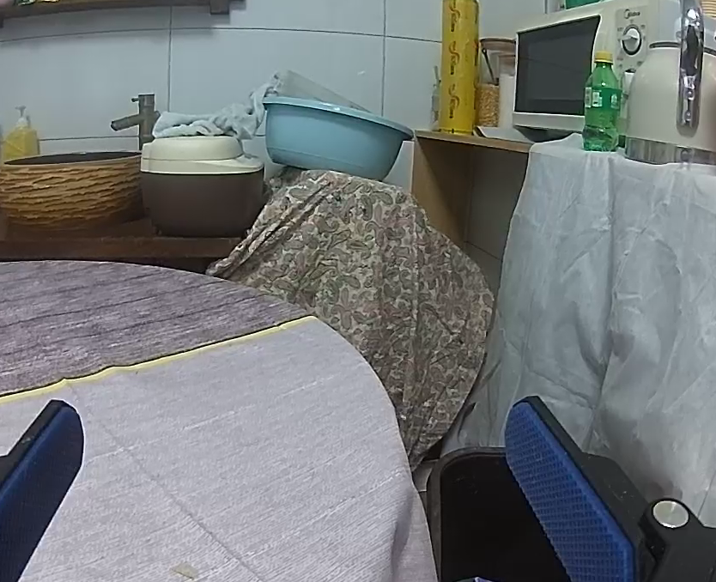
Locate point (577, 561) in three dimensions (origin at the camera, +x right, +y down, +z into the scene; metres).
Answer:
(0.040, 0.048, 0.080)

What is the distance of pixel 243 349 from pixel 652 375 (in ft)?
1.480

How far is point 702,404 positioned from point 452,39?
3.537 feet

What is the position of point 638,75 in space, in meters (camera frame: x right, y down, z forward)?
(0.402, -0.289, 0.621)

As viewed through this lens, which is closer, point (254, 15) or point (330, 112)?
point (330, 112)

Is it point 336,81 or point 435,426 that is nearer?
point 435,426

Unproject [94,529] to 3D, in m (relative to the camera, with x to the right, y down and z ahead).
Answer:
(-0.151, 0.146, 0.264)

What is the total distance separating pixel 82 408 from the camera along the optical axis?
1.258 ft

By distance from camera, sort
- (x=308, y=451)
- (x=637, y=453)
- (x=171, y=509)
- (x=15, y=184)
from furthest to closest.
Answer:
(x=15, y=184) > (x=637, y=453) > (x=308, y=451) > (x=171, y=509)

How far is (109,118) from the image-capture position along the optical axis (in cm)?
126.1

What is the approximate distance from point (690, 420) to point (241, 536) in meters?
0.445

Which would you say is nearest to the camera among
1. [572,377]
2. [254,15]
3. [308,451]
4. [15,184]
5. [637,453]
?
[308,451]

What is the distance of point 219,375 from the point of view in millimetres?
469

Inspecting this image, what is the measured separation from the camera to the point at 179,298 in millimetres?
639

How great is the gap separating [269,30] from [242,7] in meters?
0.099

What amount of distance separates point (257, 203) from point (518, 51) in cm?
67.3

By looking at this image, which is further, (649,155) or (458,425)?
(458,425)

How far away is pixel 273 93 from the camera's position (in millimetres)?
1084

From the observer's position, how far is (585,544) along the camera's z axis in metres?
0.078

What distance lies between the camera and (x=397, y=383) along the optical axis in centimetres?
113.0

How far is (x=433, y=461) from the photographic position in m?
1.234

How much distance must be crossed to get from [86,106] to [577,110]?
3.972 ft

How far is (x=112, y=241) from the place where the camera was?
0.920 m
